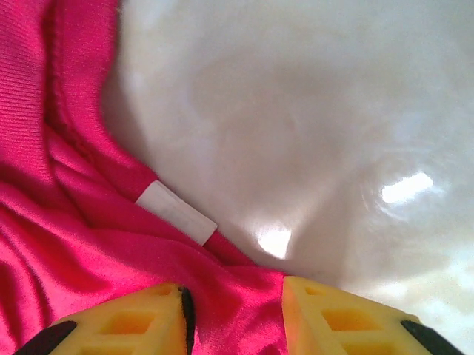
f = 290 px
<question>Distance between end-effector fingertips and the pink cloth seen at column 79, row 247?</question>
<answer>0.051m.</answer>
